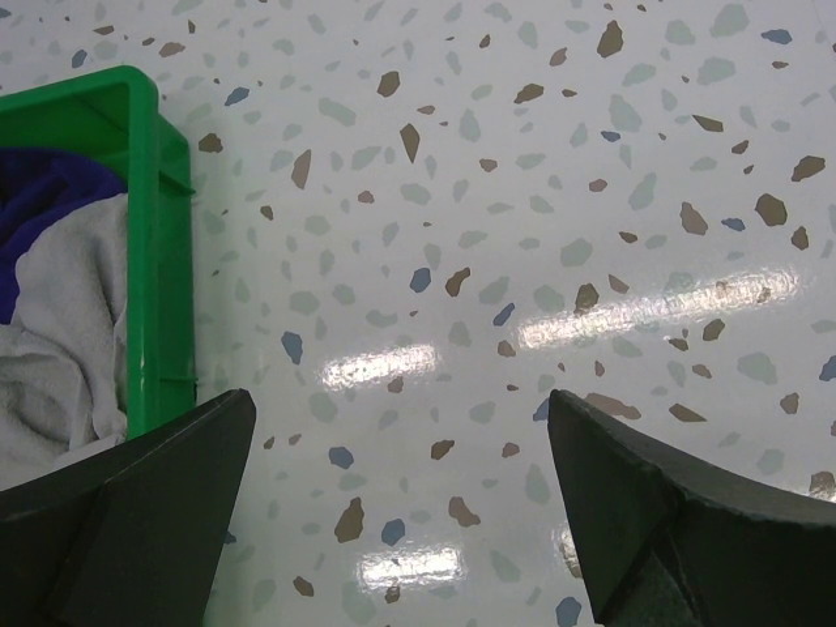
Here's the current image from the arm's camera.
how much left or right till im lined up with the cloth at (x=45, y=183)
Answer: About 25.9 centimeters left, I think.
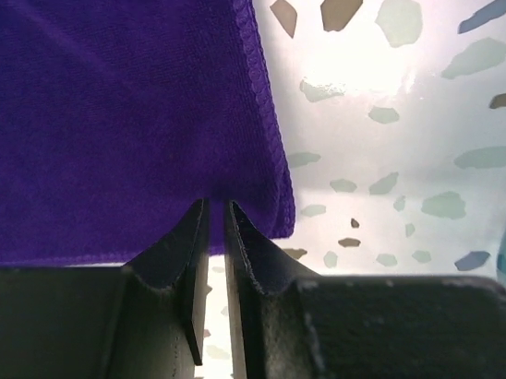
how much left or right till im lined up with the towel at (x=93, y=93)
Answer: About 5.0 centimeters left, I think.
